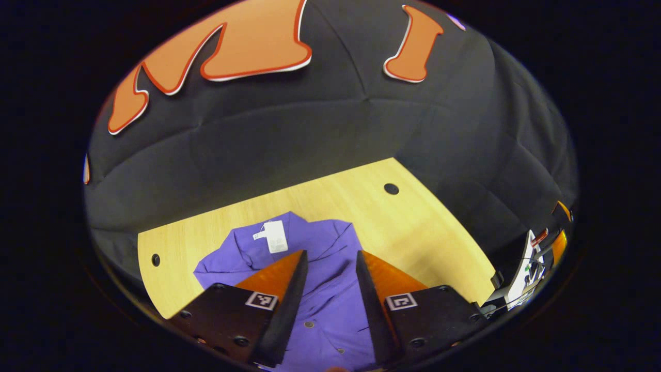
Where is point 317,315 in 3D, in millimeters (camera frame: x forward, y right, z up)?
(255, -26, -303)

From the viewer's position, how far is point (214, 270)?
12.55 inches

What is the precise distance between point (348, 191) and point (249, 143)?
352 millimetres

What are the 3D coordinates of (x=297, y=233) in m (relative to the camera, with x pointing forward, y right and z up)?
(0.410, -0.085, -0.128)

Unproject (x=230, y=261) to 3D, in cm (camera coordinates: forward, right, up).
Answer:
(34.1, -26.5, -21.2)

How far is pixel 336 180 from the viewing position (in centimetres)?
56.8

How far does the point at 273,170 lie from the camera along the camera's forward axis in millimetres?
411

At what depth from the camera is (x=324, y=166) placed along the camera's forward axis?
0.496 m

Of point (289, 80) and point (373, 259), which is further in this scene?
point (289, 80)

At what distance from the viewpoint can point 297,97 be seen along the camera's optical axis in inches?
9.13

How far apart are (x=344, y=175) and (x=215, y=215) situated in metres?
0.474

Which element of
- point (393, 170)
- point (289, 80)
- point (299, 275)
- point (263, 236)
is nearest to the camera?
point (299, 275)

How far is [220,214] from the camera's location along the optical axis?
445 millimetres

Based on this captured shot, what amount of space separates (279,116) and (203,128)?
0.143 meters

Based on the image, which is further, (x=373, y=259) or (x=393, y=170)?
(x=393, y=170)

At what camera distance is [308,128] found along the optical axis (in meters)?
0.317

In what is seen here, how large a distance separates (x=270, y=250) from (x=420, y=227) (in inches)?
17.60

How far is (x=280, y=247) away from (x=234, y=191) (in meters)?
0.218

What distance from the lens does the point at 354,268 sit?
34.1cm

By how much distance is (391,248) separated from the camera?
1.325 feet

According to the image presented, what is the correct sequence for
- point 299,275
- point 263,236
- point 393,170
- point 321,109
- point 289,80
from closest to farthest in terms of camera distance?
1. point 299,275
2. point 289,80
3. point 321,109
4. point 263,236
5. point 393,170

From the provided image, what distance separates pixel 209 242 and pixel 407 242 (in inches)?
23.23
